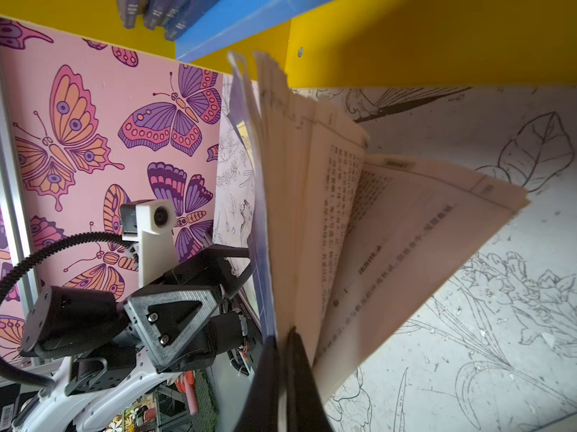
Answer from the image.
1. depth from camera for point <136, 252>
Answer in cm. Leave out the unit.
25.3
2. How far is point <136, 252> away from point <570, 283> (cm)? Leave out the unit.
33.0
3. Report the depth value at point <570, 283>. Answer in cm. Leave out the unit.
13.2
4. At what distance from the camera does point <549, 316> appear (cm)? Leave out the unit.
13.9
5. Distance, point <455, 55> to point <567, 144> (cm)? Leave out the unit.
7.8
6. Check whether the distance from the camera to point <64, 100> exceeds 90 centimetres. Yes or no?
no
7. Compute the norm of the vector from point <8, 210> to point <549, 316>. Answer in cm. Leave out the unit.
75.4
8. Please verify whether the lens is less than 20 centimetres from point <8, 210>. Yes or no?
no
